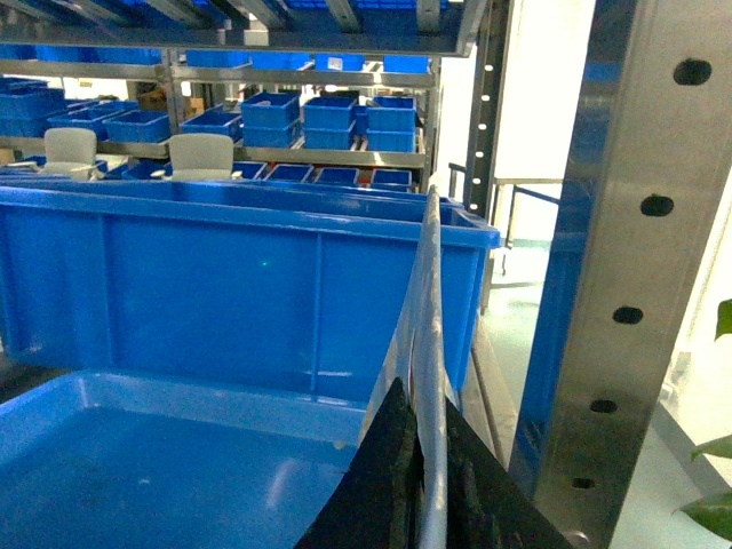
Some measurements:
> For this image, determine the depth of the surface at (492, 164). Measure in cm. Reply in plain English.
Its depth is about 83.3 centimeters.
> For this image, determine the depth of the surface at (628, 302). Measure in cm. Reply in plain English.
Its depth is about 20.0 centimeters.
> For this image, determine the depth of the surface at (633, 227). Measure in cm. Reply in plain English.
Its depth is about 18.8 centimeters.
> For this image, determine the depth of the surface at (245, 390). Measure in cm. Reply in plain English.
Its depth is about 40.4 centimeters.
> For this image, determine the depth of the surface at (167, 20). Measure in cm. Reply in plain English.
Its depth is about 91.2 centimeters.
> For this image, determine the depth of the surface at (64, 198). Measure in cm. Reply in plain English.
Its depth is about 38.6 centimeters.
